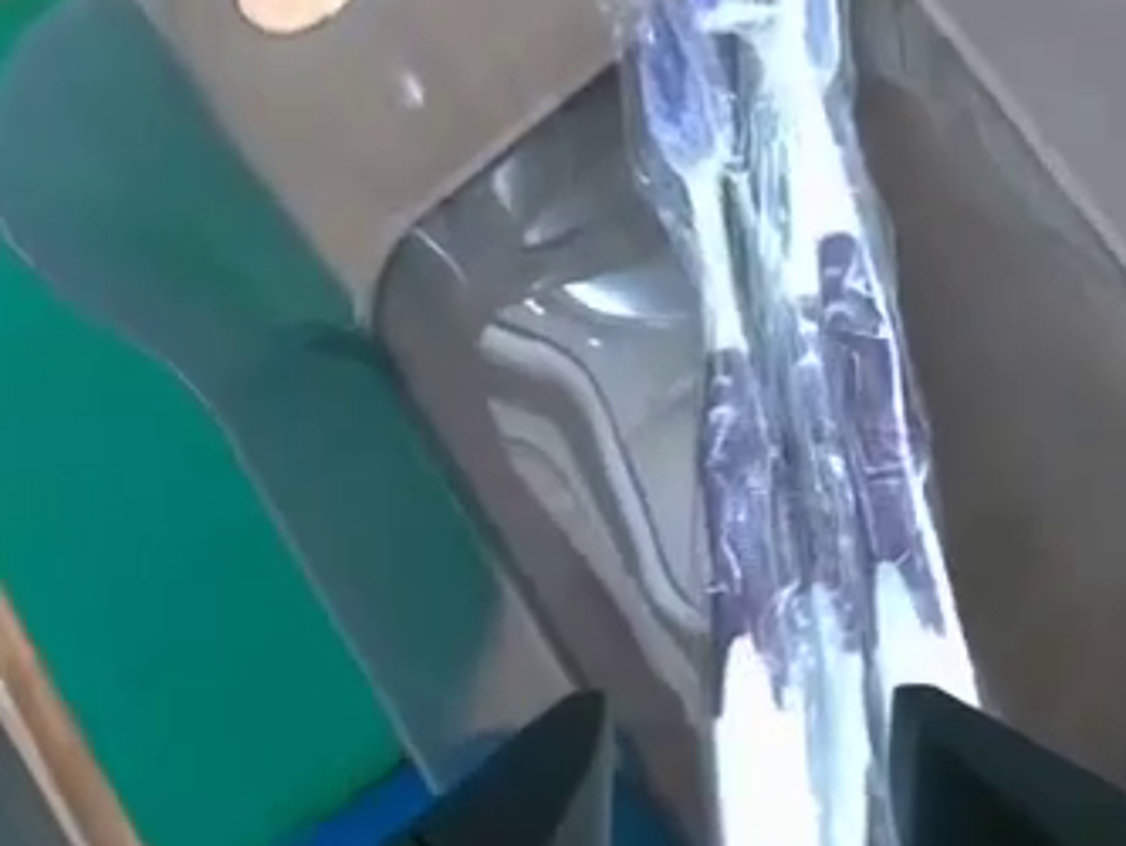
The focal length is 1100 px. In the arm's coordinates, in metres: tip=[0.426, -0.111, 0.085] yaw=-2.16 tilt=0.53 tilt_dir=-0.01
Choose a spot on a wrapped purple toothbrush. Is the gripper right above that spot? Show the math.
Wrapped purple toothbrush: at (769, 573)
Spot straight below the gripper: (851, 692)
Gap right in the picture ≈ -0.012 m
Gap up in the picture ≈ 0.018 m
Picture right, in the arm's axes = (cos(yaw), sin(yaw)) = (cos(-2.16), sin(-2.16)) = (-0.556, -0.831)
Picture up, in the arm's axes = (-sin(yaw), cos(yaw)) = (0.831, -0.556)
Move = gap right × picture right + gap up × picture up = -0.012 × (-0.556, -0.831) + 0.018 × (0.831, -0.556) = (0.022, 0.000) m
New position = tip + move = (0.426, -0.111) + (0.022, 0.000) = (0.448, -0.111) m
Distance to move = √(0.022² + 0.000²) = 0.022 m
Lined up (within 0.02 m)? 0.022 ≥ 0.02, so no
